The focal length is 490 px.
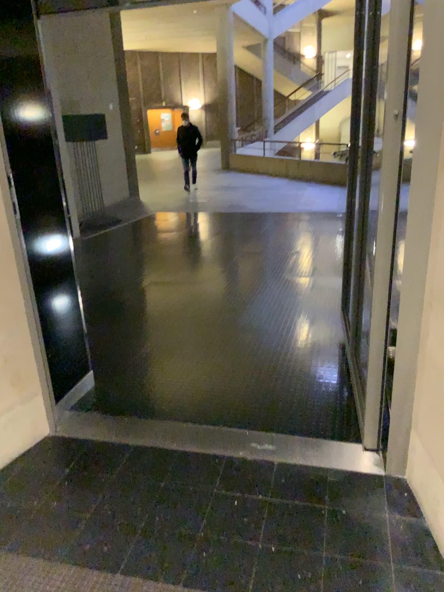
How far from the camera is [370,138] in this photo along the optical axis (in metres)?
2.19

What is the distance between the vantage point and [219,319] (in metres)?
3.33

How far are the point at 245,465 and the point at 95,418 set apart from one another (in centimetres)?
75

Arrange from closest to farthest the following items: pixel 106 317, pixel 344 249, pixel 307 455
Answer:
pixel 307 455
pixel 344 249
pixel 106 317

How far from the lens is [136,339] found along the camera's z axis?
3.11 metres

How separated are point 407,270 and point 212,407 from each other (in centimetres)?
118

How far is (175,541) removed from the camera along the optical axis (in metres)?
1.57

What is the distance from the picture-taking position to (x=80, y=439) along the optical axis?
2.09 meters

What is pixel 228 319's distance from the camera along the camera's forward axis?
3.32m

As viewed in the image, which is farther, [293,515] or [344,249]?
[344,249]

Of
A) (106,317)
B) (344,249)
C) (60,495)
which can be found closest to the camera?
(60,495)

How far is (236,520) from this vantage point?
164 cm

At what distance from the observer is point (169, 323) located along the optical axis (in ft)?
10.9

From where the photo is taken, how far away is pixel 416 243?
4.87 ft

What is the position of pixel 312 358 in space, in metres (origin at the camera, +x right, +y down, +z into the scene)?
(0.52, 0.39, 2.77)

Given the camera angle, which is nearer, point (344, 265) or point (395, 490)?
point (395, 490)

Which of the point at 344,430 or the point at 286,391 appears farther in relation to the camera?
the point at 286,391

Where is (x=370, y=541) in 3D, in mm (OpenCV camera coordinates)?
(469, 793, 1543)

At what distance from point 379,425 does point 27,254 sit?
155 cm

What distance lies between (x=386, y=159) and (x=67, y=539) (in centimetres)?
159

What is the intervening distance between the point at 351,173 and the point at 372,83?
389mm

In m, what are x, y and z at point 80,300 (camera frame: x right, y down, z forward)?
(-0.71, 0.06, 2.48)

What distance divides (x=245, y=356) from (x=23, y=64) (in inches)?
71.3
